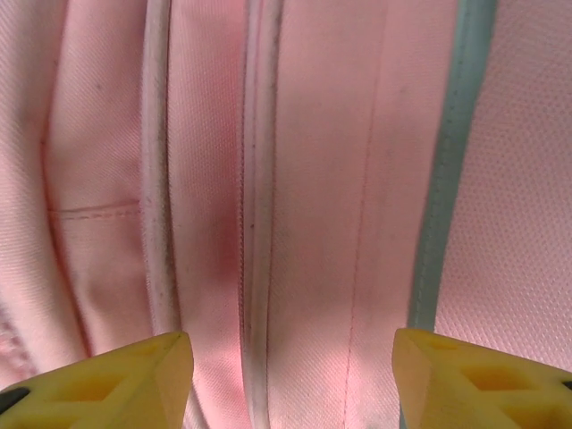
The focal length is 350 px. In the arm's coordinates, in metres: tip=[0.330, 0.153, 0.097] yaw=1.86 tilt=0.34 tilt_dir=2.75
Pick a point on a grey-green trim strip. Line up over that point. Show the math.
Grey-green trim strip: at (475, 13)
Going straight down, the gripper lands at: (284, 326)
Error right in the image ≈ 0.047 m
Error up in the image ≈ 0.083 m
Image right, in the arm's axes = (cos(yaw), sin(yaw)) = (cos(1.86), sin(1.86)) = (-0.285, 0.958)
Image up, in the arm's axes = (-sin(yaw), cos(yaw)) = (-0.958, -0.285)
Move = error right · image right + error up · image up = 0.047 · (-0.285, 0.958) + 0.083 · (-0.958, -0.285) = (-0.093, 0.021) m
Target = tip + move = (0.330, 0.153) + (-0.093, 0.021) = (0.237, 0.174) m
Distance to move = √((-0.093)² + 0.021²) = 0.095 m
Already lined up (within 0.02 m)? 0.095 ≥ 0.02, so no
